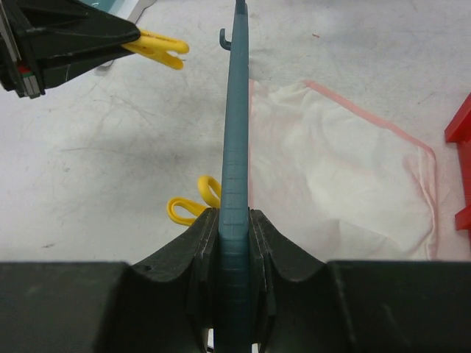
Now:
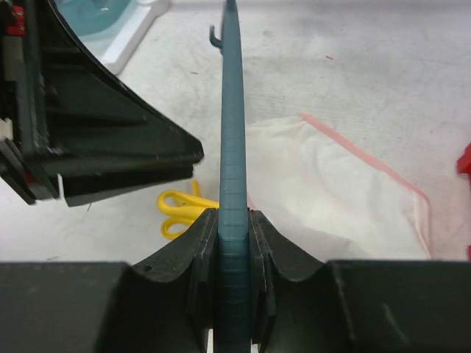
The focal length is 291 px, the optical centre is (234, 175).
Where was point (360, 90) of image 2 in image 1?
[347, 66]
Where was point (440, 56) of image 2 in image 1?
[429, 26]
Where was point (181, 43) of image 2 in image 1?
[169, 31]
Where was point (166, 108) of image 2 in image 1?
[155, 96]
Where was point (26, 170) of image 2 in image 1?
moved
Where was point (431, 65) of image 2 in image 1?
[419, 36]
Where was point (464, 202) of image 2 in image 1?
[451, 171]
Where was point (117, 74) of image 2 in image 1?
[108, 66]
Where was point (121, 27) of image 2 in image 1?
hidden
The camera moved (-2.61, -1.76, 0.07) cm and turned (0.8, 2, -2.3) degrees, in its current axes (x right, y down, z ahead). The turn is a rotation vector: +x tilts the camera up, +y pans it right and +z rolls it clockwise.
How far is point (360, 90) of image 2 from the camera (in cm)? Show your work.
In image 1: (347, 66)
Lens distortion: small
Corrected for the turn = (347, 66) rotated by (-0.8, -2, 2.3) degrees = (339, 76)
Parallax in x = 339 − 360 = -21 px
Pixels from centre = 339 − 234 = 105 px
Depth = (focal length × move right − pixels from centre × move ahead) ÷ parallax = (291 × (-2.61) − 105 × 0.07) ÷ (-21) = (-759.51 − 7.35) ÷ (-21) = -766.86 ÷ (-21) = 36.5 cm
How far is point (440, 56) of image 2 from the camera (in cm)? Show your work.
In image 1: (429, 26)
Lens distortion: small
Corrected for the turn = (429, 26) rotated by (-0.8, -2, 2.3) degrees = (419, 42)
Parallax in x = 419 − 440 = -21 px
Pixels from centre = 419 − 234 = 185 px
Depth = (focal length × move right − pixels from centre × move ahead) ÷ parallax = (291 × (-2.61) − 185 × 0.07) ÷ (-21) = (-759.51 − 12.95) ÷ (-21) = -772.46 ÷ (-21) = 36.8 cm
